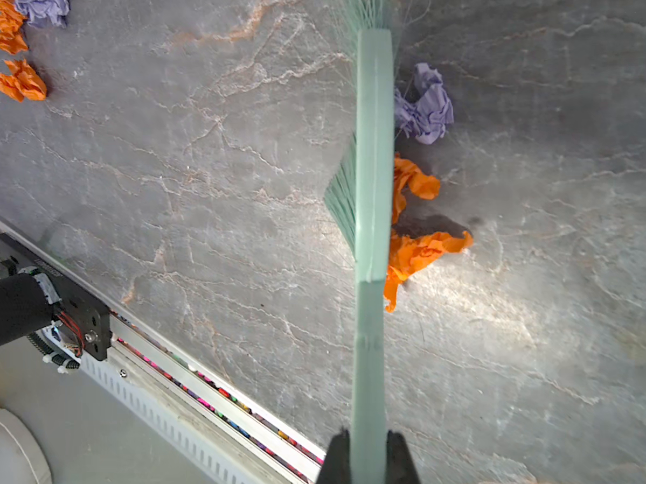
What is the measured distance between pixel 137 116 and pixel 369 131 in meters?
0.262

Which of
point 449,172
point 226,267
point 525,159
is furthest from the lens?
point 226,267

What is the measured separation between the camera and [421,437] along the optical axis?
0.238 meters

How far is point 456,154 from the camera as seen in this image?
179mm

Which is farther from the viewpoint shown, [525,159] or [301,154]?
[301,154]

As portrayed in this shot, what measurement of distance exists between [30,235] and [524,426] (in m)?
0.528

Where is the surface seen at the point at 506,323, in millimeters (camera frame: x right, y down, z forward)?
(101, 42, 187)

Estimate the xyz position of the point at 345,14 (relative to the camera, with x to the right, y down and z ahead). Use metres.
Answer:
(0.013, -0.111, 0.191)

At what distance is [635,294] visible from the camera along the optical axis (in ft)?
0.496

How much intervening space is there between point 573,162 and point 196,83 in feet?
0.767

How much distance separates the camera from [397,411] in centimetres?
24.2

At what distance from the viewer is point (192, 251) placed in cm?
31.1

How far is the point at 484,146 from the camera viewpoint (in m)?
0.170

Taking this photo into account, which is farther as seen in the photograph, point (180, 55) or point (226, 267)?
point (226, 267)

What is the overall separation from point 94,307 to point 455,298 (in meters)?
0.378

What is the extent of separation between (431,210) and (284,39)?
0.125 meters

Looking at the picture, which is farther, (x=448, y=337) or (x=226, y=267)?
(x=226, y=267)

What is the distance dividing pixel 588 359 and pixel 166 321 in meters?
0.339

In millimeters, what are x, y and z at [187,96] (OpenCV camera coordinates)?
(-92, -94, 267)

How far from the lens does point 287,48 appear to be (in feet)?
0.704

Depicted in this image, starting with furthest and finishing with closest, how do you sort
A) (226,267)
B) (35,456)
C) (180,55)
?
(35,456)
(226,267)
(180,55)

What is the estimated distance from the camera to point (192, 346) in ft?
1.147

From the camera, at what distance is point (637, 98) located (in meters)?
0.135
